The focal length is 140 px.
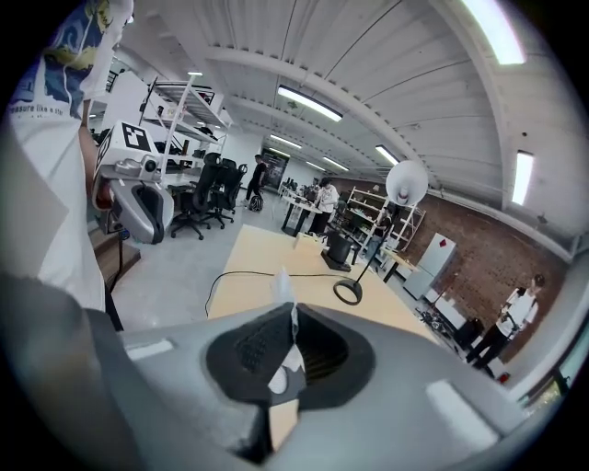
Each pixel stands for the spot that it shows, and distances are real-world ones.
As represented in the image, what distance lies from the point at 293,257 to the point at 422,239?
395.5cm

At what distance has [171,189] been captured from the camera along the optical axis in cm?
135.1

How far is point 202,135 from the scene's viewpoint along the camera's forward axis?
5.460 feet

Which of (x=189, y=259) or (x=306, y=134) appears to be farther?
(x=306, y=134)

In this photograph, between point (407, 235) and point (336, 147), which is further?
point (336, 147)

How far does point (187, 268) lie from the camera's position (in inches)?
47.19

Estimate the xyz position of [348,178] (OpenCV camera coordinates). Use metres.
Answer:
(2.289, -2.383, 5.436)

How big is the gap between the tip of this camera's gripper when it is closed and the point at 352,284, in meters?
0.678

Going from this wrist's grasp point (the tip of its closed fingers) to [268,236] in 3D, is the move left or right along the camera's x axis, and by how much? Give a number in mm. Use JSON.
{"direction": "left", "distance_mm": 154}

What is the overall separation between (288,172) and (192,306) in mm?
4635

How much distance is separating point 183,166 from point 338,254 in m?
5.666

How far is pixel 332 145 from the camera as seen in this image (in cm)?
391.1

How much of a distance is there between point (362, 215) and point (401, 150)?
249.9 cm

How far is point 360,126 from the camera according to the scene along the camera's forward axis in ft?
7.734

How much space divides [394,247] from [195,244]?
4.216 meters

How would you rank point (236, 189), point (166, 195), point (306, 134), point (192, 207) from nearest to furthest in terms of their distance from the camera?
point (166, 195)
point (192, 207)
point (236, 189)
point (306, 134)

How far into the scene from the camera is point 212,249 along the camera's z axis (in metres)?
1.624

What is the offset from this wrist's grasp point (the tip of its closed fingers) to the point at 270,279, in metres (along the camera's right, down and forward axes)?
(-0.086, 0.117, 0.415)

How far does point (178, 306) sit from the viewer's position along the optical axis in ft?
2.713

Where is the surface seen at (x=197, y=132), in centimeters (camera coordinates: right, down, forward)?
(-139.1, -147.7, 149.9)

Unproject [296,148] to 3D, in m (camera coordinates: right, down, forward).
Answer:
(0.096, -3.025, 4.402)

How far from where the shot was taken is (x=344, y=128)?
2741mm

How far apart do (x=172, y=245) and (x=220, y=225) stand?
95.3 cm

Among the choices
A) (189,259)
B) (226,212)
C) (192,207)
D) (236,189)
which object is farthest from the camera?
(226,212)

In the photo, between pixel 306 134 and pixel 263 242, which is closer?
pixel 263 242

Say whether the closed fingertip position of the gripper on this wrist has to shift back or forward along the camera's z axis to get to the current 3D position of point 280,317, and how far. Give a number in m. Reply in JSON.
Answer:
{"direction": "back", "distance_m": 0.019}

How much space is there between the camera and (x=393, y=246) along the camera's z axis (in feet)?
10.481
